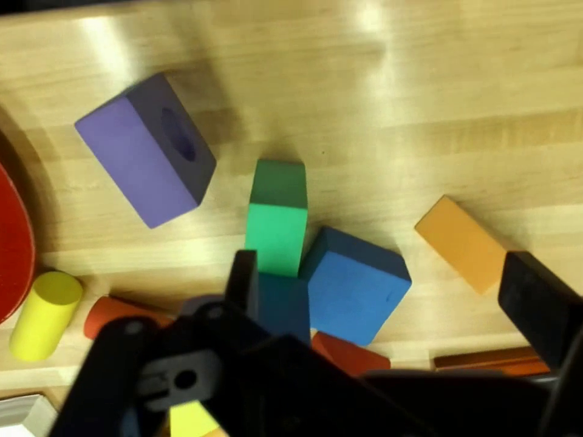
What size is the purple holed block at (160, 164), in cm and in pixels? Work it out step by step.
True size ≈ 7.5 cm
Opposite edges: (116, 96), (190, 210)
Apparent size = √((190 - 116)² + (210 - 96)²) = 136 px
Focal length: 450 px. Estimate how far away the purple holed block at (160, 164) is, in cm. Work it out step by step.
Depth = focal length · true size / apparent size = 450 · 7.5 / 136 = 24.8 cm
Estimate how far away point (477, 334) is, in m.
0.42
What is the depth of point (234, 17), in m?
0.29
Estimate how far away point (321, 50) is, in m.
0.30
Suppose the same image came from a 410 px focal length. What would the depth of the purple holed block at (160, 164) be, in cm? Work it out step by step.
Depth = focal length · true size / apparent size = 410 · 7.5 / 136 = 22.6 cm
